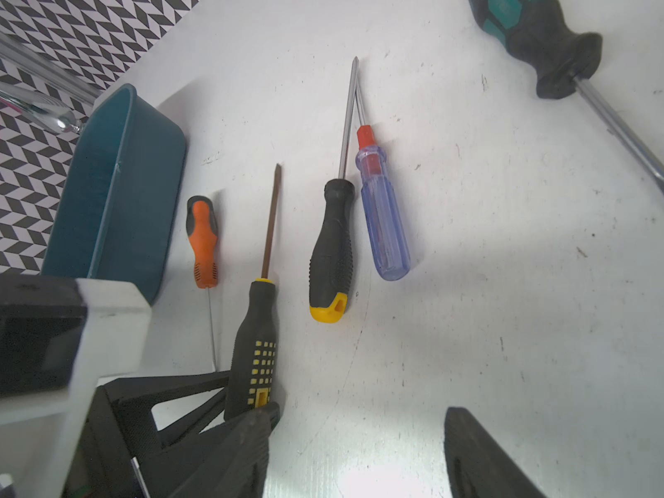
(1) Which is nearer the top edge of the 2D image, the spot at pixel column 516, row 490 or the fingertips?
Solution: The fingertips are closer to the top edge than the spot at pixel column 516, row 490.
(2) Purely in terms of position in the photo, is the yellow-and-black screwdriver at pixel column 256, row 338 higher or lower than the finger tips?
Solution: In the photo, the yellow-and-black screwdriver at pixel column 256, row 338 appears higher than the finger tips.
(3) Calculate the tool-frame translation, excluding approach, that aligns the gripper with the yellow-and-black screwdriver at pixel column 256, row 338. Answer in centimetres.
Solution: It's 5.9 cm to the left and 4.1 cm down.
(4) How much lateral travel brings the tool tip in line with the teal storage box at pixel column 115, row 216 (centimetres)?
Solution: Approximately 21.6 cm to the left.
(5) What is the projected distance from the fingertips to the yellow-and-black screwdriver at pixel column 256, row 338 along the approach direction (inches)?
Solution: About 3.3 in along the axis.
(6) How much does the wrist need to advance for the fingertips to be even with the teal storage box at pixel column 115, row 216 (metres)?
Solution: 0.188 m more.
